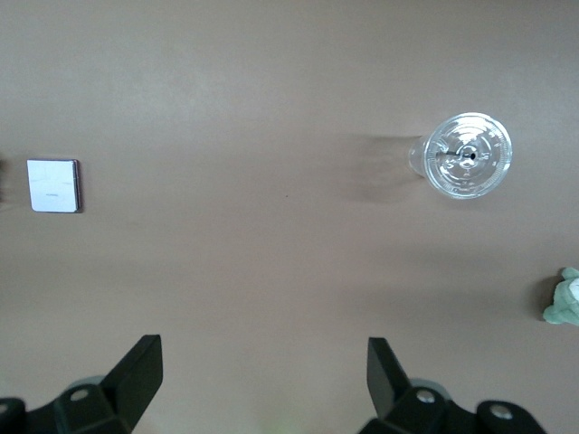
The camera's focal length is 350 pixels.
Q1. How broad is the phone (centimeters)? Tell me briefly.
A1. Probably around 8.0cm.

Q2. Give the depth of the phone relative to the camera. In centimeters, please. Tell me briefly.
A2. Maybe 56.5cm.

